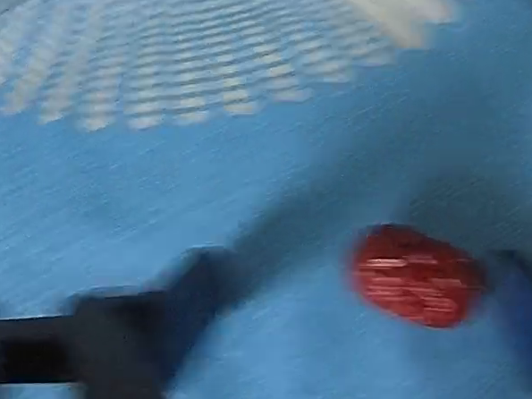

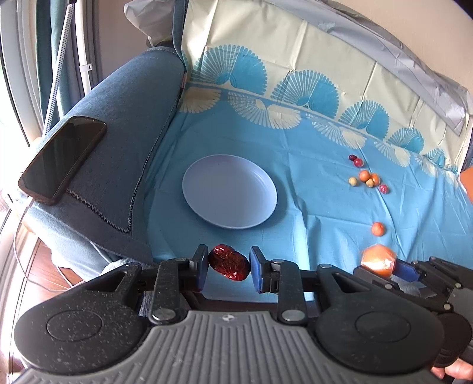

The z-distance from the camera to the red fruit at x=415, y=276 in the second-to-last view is 0.145 meters.
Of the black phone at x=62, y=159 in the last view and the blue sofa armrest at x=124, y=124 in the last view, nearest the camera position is the black phone.
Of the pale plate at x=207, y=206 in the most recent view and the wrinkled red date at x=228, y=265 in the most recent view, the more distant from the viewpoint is the pale plate.
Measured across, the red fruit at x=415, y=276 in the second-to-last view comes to 0.020 meters.
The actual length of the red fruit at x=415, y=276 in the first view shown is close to 0.031 meters.
